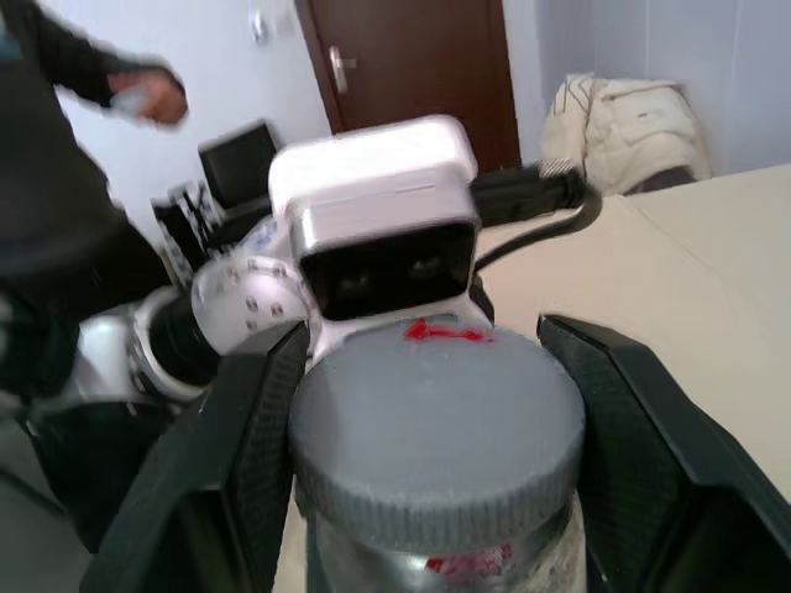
1. Is the lid at [438, 429]'s width under 8.7 cm?
a: Yes b: No
a
2. Let me know the depth of the lid at [438, 429].
a: 7.0 cm b: 3.5 cm
a
